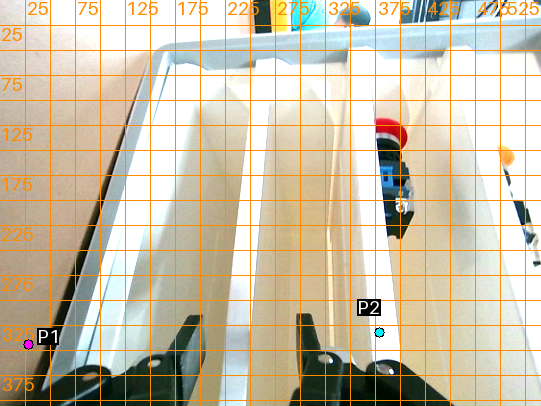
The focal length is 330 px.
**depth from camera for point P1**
145 mm.

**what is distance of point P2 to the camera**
145 mm.

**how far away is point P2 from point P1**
155 mm.

